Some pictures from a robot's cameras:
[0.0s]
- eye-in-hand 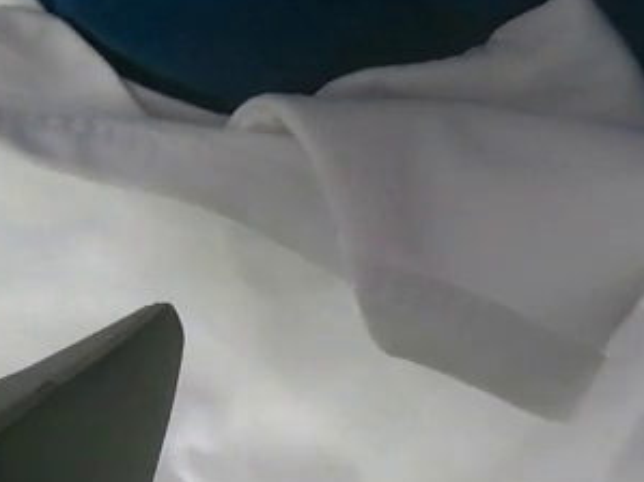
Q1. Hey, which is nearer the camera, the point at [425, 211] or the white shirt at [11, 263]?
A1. point at [425, 211]

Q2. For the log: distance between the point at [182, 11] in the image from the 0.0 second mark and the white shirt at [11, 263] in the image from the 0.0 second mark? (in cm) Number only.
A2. 8.2

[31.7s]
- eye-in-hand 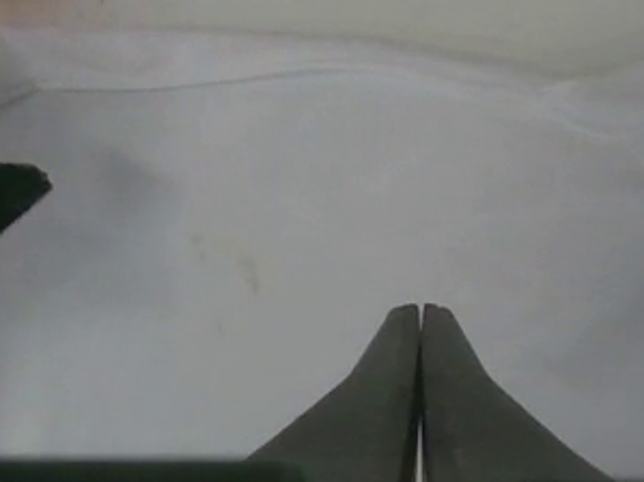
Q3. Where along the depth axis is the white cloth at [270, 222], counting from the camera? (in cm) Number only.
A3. 37.0

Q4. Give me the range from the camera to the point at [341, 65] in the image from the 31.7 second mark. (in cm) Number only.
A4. 35.9

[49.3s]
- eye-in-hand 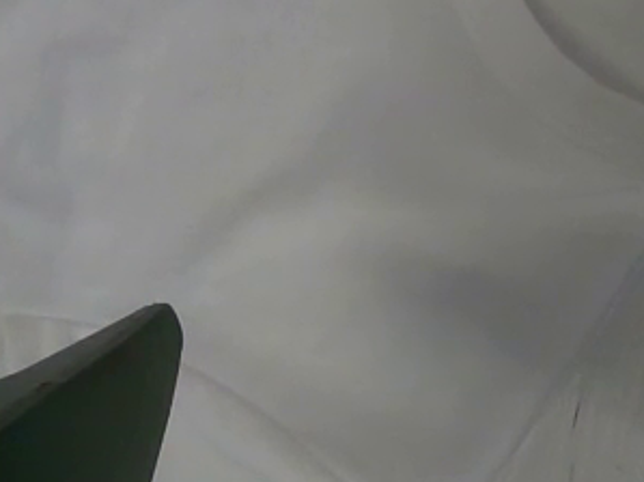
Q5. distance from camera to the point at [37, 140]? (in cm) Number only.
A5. 31.4

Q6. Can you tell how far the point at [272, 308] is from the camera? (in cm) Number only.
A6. 24.5

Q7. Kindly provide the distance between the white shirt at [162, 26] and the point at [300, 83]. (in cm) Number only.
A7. 6.0

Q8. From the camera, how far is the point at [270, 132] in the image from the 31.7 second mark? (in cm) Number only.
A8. 37.7

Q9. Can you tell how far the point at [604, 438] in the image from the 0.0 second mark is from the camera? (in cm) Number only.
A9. 20.9

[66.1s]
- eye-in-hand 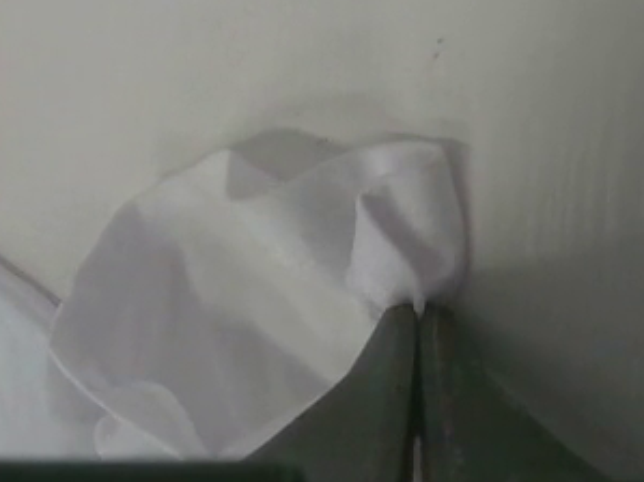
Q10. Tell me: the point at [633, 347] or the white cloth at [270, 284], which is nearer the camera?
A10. point at [633, 347]

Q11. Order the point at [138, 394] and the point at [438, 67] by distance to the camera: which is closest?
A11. point at [438, 67]

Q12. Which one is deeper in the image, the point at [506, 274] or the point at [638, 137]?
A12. point at [506, 274]

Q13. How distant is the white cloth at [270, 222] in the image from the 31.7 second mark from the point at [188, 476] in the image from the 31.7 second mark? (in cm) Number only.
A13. 33.6

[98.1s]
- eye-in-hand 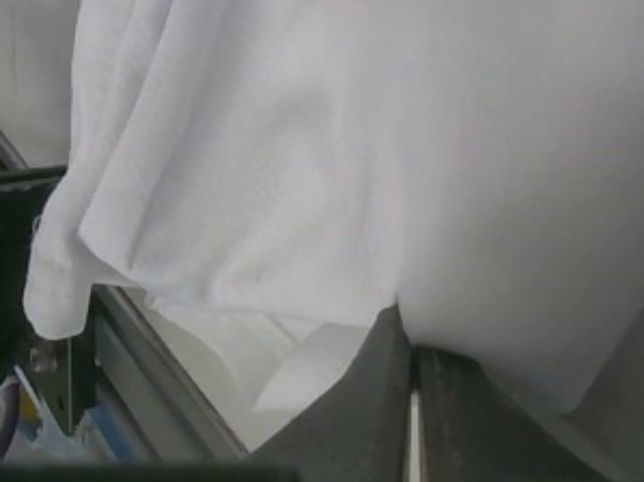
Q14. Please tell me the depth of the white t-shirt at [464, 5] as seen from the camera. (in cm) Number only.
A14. 12.6

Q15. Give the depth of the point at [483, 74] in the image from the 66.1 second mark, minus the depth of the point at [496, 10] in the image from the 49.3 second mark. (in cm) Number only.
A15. -5.3

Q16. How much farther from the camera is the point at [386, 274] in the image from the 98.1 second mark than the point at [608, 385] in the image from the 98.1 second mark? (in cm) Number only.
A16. 2.4

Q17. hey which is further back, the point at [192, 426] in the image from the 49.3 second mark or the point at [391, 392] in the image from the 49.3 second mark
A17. point at [192, 426] in the image from the 49.3 second mark

